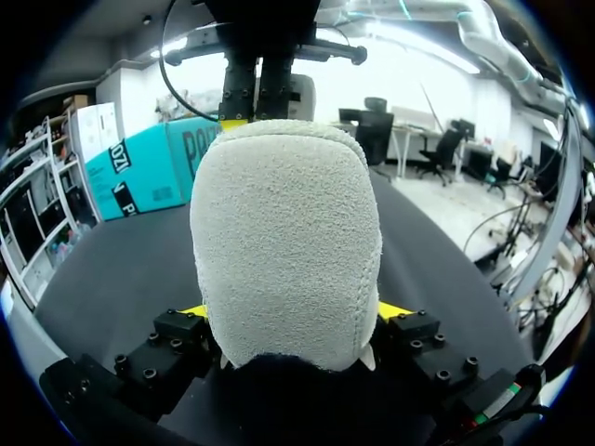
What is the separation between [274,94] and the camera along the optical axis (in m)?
0.110

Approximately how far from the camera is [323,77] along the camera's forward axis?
231.4 centimetres

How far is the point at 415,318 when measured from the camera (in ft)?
0.223

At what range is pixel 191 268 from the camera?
7.04 inches

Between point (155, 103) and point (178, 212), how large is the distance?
3.693 metres

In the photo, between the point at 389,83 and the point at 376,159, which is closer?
the point at 376,159

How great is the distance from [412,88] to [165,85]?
4.291 meters

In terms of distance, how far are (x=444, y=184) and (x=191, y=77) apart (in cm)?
437.5

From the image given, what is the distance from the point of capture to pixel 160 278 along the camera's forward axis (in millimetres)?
166

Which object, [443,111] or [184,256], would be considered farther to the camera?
[443,111]

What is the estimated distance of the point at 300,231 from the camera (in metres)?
0.056

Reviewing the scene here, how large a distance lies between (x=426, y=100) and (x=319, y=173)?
4.041m

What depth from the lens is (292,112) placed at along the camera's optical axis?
12.8cm

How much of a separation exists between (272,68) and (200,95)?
3.060 m

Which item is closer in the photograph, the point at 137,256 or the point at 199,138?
the point at 137,256

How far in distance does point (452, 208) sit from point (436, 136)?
1.431m

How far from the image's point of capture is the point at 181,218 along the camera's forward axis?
275 mm

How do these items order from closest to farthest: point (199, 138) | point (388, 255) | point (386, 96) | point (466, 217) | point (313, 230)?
point (313, 230) → point (388, 255) → point (199, 138) → point (466, 217) → point (386, 96)

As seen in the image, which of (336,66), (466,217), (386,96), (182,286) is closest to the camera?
(182,286)

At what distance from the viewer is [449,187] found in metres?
2.360

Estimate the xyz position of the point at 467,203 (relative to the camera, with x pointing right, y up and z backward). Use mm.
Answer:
(2268, 335, -1917)

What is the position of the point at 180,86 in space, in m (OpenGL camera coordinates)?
(-1.960, 2.352, -2.163)

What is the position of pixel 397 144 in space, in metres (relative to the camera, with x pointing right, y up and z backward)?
(1.616, 1.387, -2.730)
